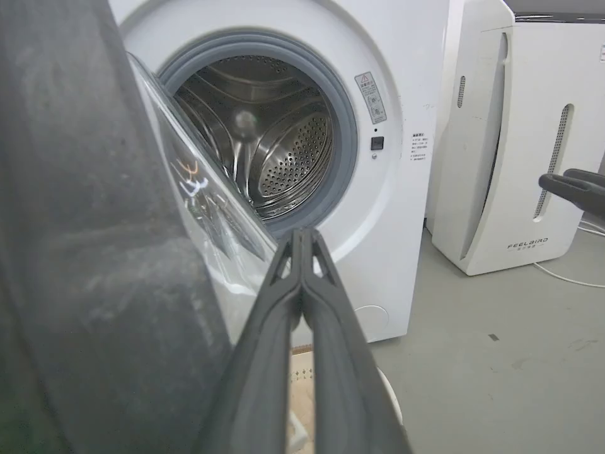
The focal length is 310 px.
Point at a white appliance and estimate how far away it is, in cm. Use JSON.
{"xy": [525, 125], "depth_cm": 71.1}
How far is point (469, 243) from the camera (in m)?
0.907
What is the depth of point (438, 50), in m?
0.450
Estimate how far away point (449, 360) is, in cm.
68.0
